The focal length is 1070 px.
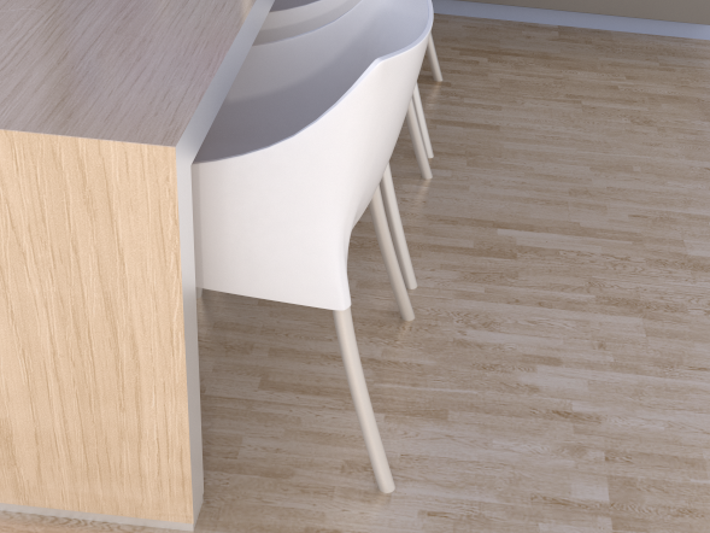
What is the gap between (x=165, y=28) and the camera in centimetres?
168

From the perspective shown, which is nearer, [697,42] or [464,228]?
[464,228]

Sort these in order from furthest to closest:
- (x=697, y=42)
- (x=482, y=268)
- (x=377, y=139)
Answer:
(x=697, y=42), (x=482, y=268), (x=377, y=139)

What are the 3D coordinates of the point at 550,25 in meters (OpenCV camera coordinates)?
(0.68, -0.83, 3.63)

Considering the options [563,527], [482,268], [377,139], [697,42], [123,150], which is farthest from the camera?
[697,42]

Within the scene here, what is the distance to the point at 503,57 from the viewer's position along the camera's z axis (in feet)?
11.1

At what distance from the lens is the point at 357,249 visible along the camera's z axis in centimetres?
247

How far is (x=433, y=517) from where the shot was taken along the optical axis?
1832 mm

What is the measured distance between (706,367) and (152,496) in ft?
3.74

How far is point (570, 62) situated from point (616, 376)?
1.54 meters

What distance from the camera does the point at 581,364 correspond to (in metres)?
2.17

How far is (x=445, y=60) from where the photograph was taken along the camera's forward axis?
3.35 m

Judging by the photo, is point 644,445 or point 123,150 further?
point 644,445

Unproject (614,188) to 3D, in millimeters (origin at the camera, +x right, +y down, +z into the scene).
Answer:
(675, -202, 2747)

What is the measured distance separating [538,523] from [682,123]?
1.64 metres

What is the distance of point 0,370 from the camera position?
1634mm

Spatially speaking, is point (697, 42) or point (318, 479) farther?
point (697, 42)

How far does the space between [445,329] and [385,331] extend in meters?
0.13

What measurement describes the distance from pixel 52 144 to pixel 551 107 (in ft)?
6.55

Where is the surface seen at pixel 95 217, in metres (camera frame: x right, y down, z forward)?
(-0.35, -0.07, 1.45)

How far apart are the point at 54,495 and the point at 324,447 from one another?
465mm

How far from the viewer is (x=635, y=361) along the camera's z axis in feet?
7.17

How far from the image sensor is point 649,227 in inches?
102
